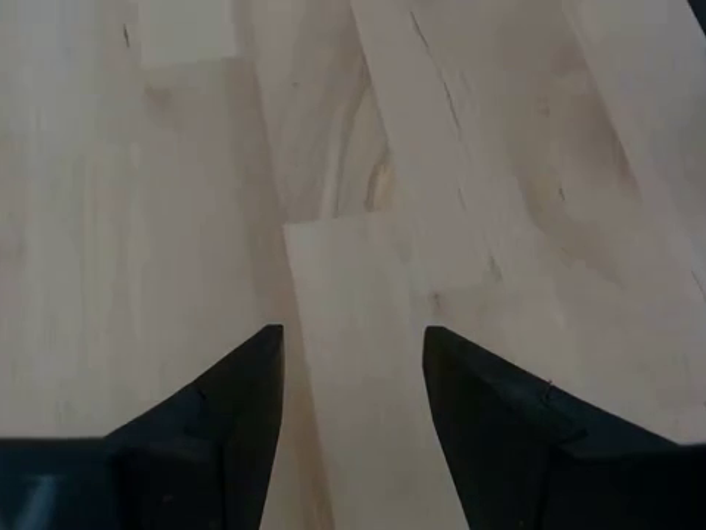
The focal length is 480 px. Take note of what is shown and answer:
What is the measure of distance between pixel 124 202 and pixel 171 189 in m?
0.02

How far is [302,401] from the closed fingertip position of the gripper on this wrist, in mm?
58

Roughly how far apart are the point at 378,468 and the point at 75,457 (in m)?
0.14

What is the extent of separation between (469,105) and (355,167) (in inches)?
2.22

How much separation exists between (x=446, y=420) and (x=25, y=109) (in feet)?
0.65

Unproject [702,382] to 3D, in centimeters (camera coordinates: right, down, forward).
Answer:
(12.2, 4.1, 17.5)

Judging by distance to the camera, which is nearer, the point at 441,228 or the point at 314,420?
the point at 314,420

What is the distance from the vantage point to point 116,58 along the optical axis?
0.631 feet

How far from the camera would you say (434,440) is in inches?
6.26

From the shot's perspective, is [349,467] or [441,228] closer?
[349,467]

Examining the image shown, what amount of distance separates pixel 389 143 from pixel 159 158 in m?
0.09

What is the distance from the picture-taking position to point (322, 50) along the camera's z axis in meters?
0.20

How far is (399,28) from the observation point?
0.686 feet

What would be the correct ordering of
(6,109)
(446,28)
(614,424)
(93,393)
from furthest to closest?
1. (446,28)
2. (6,109)
3. (93,393)
4. (614,424)

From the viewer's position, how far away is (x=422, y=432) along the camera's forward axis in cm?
15.9

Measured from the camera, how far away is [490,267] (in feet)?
0.59

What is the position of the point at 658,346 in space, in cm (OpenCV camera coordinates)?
(10.9, 2.9, 17.7)

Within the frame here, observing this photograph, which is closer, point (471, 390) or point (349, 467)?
point (471, 390)

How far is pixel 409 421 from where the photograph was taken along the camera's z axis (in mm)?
160

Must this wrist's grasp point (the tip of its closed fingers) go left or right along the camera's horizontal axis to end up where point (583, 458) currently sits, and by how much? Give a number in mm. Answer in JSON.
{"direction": "right", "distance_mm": 25}

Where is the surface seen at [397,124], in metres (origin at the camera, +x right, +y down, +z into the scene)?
(0.018, -0.057, 0.194)

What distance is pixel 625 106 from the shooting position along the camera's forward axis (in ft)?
0.68

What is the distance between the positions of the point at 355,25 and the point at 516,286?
0.425ft

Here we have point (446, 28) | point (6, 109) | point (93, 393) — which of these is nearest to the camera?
point (93, 393)

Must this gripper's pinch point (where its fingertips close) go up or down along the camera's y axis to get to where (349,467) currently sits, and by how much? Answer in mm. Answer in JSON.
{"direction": "down", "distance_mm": 46}

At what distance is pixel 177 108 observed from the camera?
18.8 cm

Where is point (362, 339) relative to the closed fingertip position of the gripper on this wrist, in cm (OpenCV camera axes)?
(0.1, 0.6, 5.7)
